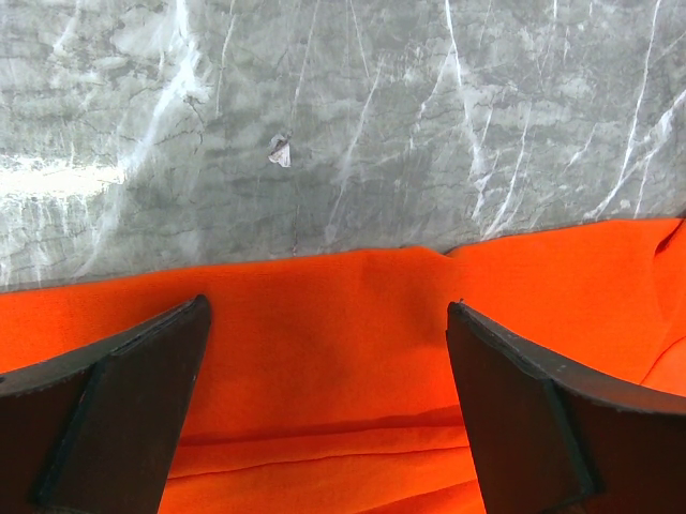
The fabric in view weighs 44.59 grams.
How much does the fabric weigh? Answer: The fabric weighs 44.59 grams.
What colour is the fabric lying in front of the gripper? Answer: Bright orange-red
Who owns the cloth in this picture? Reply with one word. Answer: Unknown
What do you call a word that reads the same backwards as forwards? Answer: A palindrome
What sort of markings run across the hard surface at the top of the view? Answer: White, marble-like veins and streaks
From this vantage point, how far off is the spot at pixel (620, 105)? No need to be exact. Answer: 227 mm
